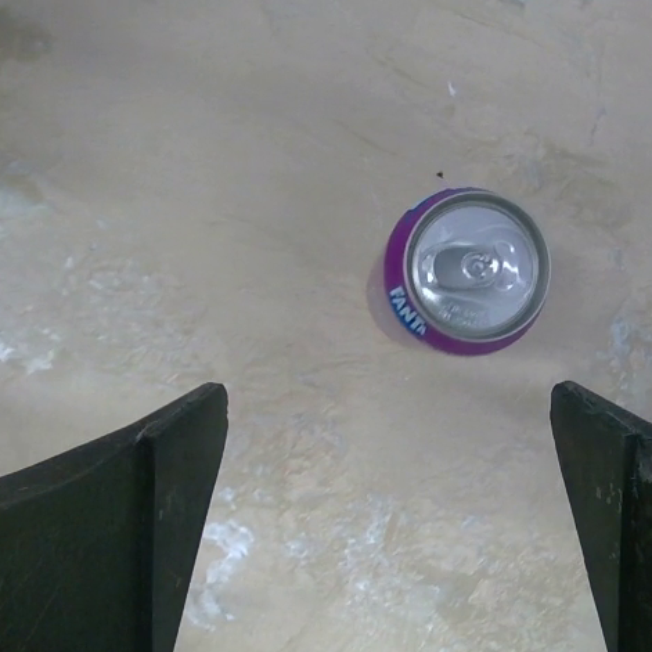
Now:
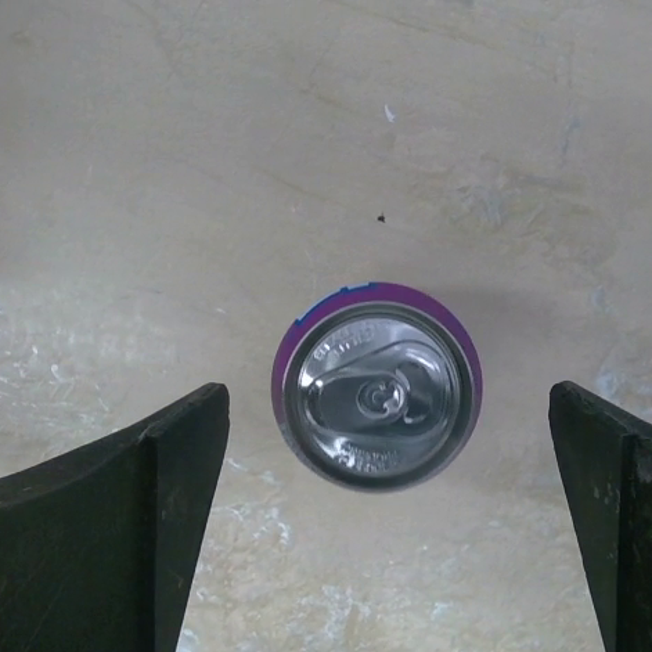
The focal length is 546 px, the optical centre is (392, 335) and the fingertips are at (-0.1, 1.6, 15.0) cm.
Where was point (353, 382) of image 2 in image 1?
[460, 252]
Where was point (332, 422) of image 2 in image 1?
[442, 282]
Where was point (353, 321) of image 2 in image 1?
[457, 208]
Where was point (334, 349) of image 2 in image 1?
[445, 227]
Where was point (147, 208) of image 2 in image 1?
[240, 147]
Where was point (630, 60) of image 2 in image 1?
[648, 65]
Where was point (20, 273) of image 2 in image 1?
[123, 193]
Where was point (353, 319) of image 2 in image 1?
[456, 207]
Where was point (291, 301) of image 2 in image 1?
[358, 238]
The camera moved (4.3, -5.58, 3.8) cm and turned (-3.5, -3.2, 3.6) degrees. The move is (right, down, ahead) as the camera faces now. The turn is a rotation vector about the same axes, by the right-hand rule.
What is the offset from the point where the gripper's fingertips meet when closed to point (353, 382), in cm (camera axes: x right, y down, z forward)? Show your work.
Same point in image 1: (460, 252)
Lens distortion: small
Without the rotation = (460, 252) rotated by (3.5, 3.2, -3.6) degrees = (486, 211)
Shift in y = 211 − 382 = -171 px
Pixels from centre = 211 − 335 = -124 px
Depth = (focal length × move down − pixels from centre × move ahead) / shift = (546 × (-5.58) − (-124) × 3.8) / (-171) = (-3046.68 − (-471.2)) / (-171) = -2575.48 / (-171) = 15.1 cm
Right of the camera = (x − centre x) × depth / focal length = (353 − 392) × 15.1 / 546 = -1.1 cm
Down from the camera = (y − centre y) × depth / focal length = (382 − 335) × 15.1 / 546 = 1.3 cm
From the fingertips = (right, down, depth) − fingertips = (-1.1, 1.3, 15.1) − (-0.1, 1.6, 15.0) = (-1.0, -0.3, 0.1) cm
Would closing now pinch that exact spot? yes
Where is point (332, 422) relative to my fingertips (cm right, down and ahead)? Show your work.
Same point in image 1: (442, 282)
Lens distortion: small
Without the rotation = (442, 282) rotated by (3.5, 3.2, -3.6) degrees = (469, 244)
Shift in y = 244 − 422 = -178 px
Pixels from centre = 244 − 335 = -91 px
Depth = (focal length × move down − pixels from centre × move ahead) / shift = (546 × (-5.58) − (-91) × 3.8) / (-178) = (-3046.68 − (-345.8)) / (-178) = -2700.88 / (-178) = 15.2 cm
Right of the camera = (x − centre x) × depth / focal length = (332 − 392) × 15.2 / 546 = -1.7 cm
Down from the camera = (y − centre y) × depth / focal length = (422 − 335) × 15.2 / 546 = 2.4 cm
From the fingertips = (right, down, depth) − fingertips = (-1.7, 2.4, 15.2) − (-0.1, 1.6, 15.0) = (-1.6, 0.8, 0.2) cm
Would closing now pinch that exact spot? yes
